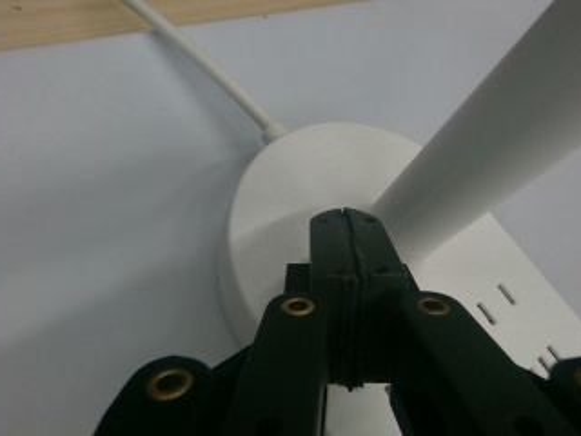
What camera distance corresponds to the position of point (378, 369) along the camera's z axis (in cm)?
7.7

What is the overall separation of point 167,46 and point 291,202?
110 millimetres

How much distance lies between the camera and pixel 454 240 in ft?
0.435

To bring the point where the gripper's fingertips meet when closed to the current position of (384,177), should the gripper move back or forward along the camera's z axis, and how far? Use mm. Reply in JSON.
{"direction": "forward", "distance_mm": 25}

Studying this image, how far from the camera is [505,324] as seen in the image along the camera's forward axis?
123 millimetres

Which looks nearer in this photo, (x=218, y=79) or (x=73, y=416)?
(x=73, y=416)

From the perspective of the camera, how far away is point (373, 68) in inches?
8.54

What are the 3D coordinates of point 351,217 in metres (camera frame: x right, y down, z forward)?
(0.015, 0.000, 0.094)

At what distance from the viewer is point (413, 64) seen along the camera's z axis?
229mm

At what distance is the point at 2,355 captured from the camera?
111 mm

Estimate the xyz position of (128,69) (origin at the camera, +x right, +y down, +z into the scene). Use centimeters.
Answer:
(-6.9, -6.3, 16.9)

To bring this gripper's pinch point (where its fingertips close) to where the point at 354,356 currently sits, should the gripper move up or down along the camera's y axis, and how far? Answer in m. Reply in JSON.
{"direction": "down", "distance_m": 0.020}

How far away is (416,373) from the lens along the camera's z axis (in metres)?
0.065

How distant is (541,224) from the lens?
7.78 inches

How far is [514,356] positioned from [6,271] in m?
0.157

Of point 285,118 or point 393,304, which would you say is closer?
point 393,304

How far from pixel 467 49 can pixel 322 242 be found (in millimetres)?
232

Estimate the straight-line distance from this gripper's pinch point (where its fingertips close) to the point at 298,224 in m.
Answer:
0.014

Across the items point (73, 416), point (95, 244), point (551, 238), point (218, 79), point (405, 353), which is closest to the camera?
point (405, 353)

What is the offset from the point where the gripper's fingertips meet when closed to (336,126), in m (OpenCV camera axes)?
(0.003, -0.041, 0.030)

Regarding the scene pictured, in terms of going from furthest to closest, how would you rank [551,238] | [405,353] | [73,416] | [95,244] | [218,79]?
[551,238]
[218,79]
[95,244]
[73,416]
[405,353]

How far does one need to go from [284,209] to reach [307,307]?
0.054 m

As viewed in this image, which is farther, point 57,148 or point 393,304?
point 57,148

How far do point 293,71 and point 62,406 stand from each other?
0.166m

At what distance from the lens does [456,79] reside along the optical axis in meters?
0.236

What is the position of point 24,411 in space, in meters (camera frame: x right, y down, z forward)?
(-0.071, 0.052, 0.107)

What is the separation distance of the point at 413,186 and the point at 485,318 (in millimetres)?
64
